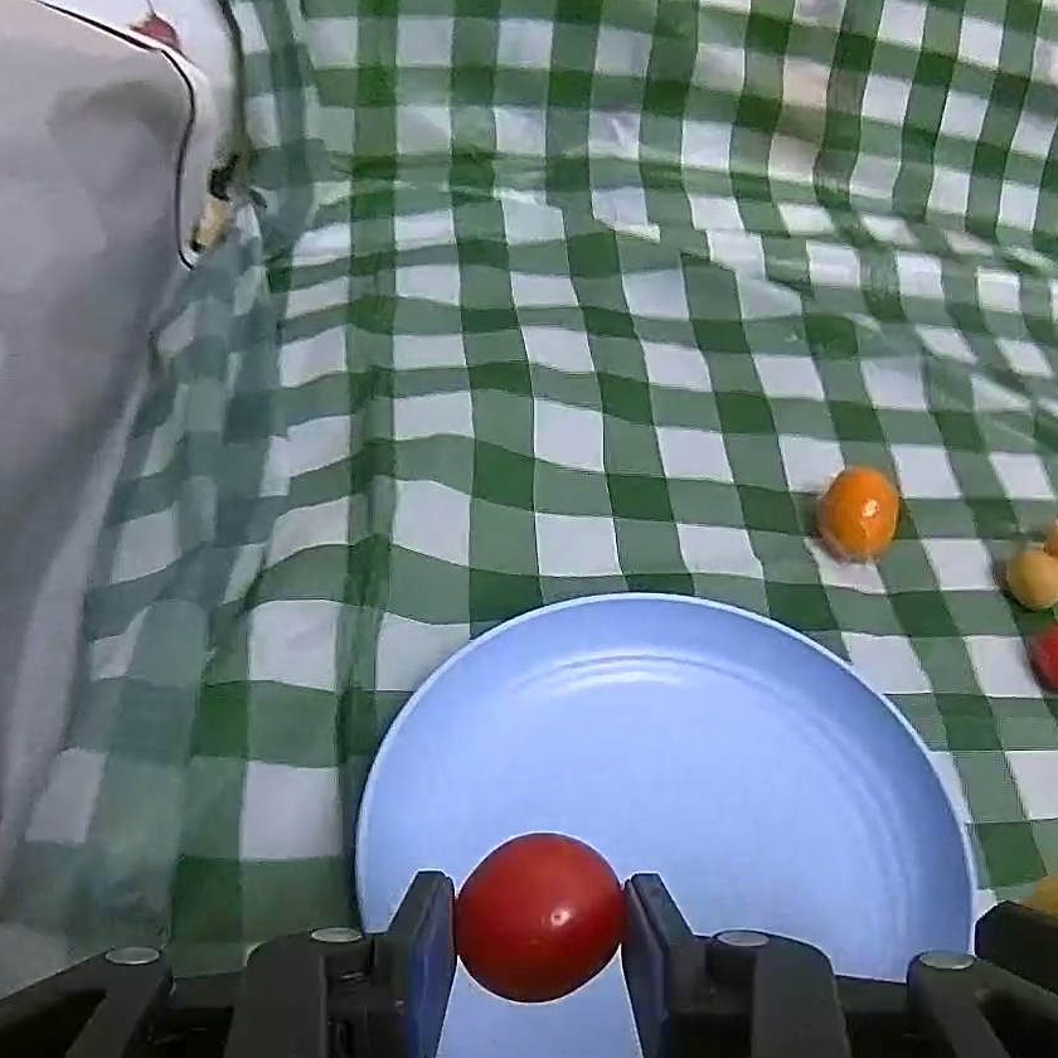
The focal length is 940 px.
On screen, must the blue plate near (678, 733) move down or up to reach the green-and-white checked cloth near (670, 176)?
up
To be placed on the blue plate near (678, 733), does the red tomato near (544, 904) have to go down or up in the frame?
up
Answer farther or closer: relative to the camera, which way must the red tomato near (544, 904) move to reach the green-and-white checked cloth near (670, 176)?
farther
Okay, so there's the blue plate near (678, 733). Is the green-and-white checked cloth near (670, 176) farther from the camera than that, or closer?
farther
